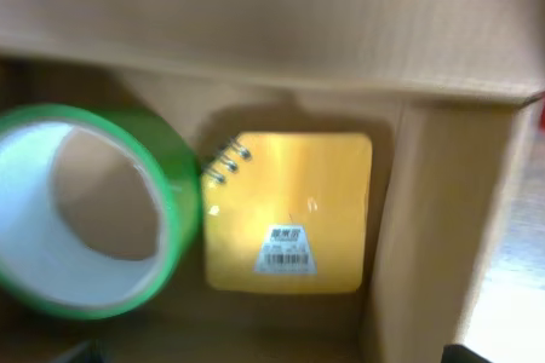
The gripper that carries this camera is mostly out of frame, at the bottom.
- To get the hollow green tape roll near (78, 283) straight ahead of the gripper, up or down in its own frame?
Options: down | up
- down
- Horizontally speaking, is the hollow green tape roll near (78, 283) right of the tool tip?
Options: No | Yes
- No
